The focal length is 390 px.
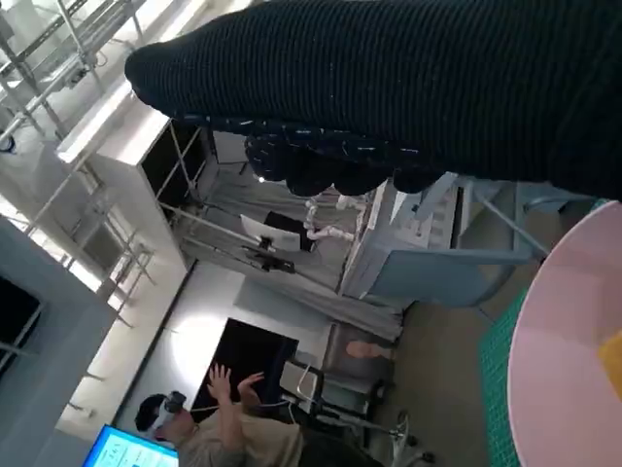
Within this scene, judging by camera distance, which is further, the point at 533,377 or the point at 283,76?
the point at 533,377

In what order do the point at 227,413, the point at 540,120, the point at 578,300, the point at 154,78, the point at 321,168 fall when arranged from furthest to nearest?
the point at 227,413
the point at 578,300
the point at 321,168
the point at 154,78
the point at 540,120

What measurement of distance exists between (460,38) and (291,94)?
30 millimetres

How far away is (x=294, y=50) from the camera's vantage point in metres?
0.071

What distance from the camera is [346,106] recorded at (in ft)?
0.234

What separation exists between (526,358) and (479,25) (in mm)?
246

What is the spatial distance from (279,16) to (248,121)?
0.068 ft

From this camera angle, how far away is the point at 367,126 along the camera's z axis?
0.235 ft

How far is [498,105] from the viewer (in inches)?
2.44

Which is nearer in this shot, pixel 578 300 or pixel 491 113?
pixel 491 113

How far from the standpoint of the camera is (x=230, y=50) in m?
0.076

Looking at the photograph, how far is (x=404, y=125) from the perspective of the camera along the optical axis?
69 millimetres

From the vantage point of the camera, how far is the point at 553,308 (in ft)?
0.819

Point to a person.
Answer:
(218, 428)

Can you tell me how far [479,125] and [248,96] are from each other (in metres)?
0.043

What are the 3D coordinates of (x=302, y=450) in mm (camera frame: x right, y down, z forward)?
(-29, 867, 1544)

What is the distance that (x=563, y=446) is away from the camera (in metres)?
0.222

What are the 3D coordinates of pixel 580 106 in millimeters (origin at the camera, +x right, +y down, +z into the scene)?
(39, -18, 56)
